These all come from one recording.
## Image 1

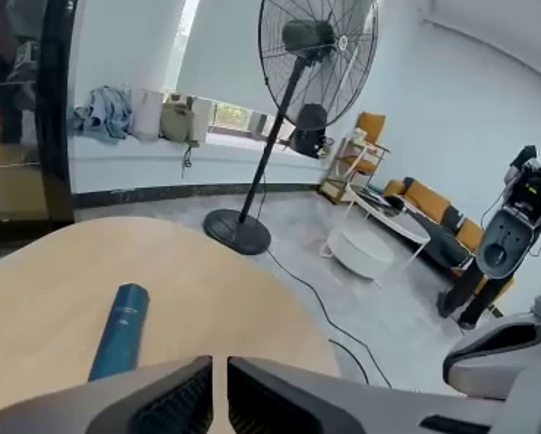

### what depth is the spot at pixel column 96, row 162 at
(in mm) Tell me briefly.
Approximately 869mm.

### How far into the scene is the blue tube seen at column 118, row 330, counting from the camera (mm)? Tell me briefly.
Roughly 170mm.

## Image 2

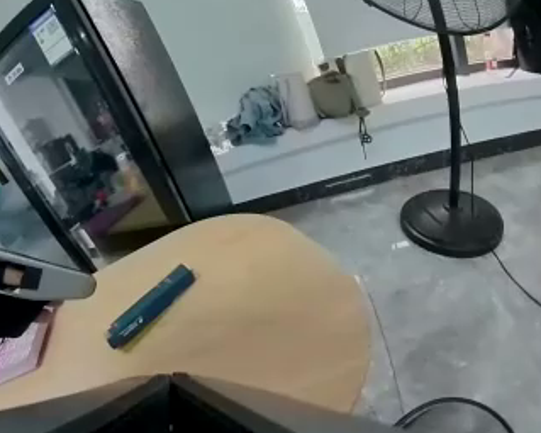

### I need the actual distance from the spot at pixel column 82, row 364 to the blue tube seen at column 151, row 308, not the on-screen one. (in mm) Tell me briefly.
146mm

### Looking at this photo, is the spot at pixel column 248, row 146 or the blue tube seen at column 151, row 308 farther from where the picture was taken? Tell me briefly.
The spot at pixel column 248, row 146 is farther.

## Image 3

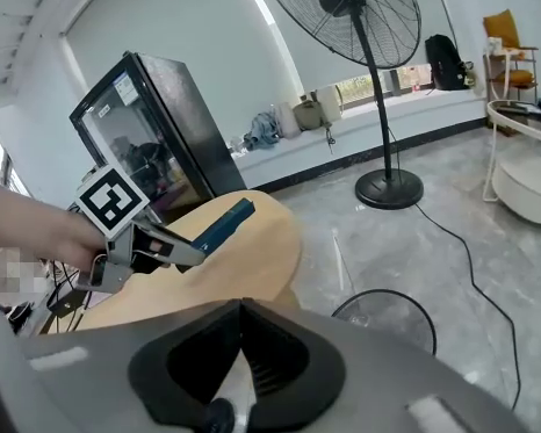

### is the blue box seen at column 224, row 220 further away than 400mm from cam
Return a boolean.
false

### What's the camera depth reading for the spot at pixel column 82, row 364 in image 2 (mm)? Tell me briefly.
I'd estimate 274mm.

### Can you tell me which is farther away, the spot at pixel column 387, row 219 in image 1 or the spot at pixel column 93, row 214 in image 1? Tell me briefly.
It's the spot at pixel column 387, row 219 in image 1.

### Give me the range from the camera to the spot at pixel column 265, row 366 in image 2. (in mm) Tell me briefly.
Roughly 252mm.

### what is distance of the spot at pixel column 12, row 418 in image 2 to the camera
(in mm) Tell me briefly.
I'd say 34mm.

